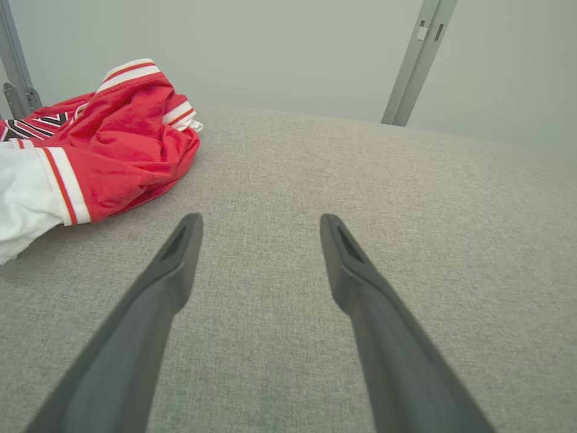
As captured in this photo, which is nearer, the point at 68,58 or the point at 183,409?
the point at 183,409

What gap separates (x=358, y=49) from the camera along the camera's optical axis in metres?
0.677

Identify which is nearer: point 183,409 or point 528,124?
point 183,409

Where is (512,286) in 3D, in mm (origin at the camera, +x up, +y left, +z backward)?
(-52, -166, -236)

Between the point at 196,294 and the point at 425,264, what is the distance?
170mm

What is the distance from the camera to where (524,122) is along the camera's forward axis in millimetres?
842

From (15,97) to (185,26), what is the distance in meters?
0.461

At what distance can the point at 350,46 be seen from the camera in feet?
2.203

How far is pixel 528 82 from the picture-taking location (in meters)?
0.766

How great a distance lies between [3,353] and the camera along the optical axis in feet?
0.449

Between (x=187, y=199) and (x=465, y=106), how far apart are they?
823 mm

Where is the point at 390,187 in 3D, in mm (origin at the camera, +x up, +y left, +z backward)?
(29, -101, -305)

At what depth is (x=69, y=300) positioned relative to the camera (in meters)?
0.162

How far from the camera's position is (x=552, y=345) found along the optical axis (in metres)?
0.207

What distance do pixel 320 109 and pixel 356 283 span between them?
29.14 inches

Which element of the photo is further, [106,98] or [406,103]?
[406,103]

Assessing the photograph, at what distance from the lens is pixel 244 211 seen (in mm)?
241

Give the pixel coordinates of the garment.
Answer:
(108, 151)
